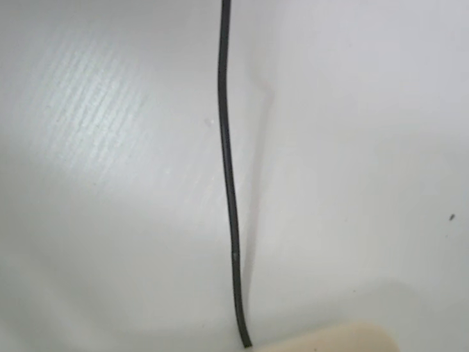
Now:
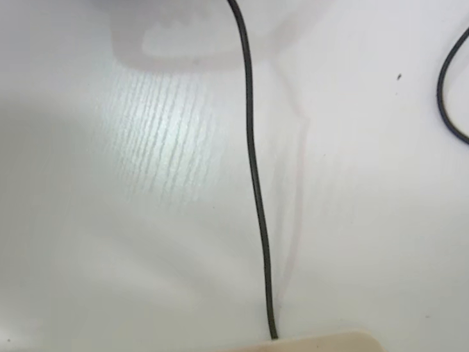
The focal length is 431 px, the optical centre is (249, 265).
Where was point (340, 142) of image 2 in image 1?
[369, 281]
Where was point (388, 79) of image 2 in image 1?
[436, 215]
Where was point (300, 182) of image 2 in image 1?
[311, 322]
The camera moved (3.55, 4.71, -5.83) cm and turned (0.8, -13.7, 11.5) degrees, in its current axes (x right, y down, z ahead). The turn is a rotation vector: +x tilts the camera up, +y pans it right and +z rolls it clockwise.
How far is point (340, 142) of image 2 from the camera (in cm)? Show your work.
Same point in image 1: (369, 281)
Lens distortion: small, but non-square pixels can throw off triangulation
Depth: about 19.5 cm
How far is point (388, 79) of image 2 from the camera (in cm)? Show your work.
Same point in image 1: (436, 215)
Lens distortion: small, but non-square pixels can throw off triangulation
Depth: about 19.5 cm
